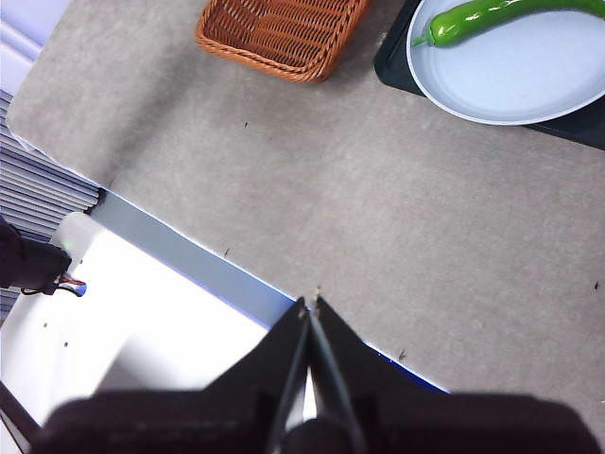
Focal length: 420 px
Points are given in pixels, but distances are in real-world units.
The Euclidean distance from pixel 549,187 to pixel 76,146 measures 61.1 cm.
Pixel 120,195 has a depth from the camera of 56.3 cm.
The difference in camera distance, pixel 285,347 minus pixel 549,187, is -26.7 cm.
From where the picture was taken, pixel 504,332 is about 34.6 cm away.
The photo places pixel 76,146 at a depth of 62.7 cm.
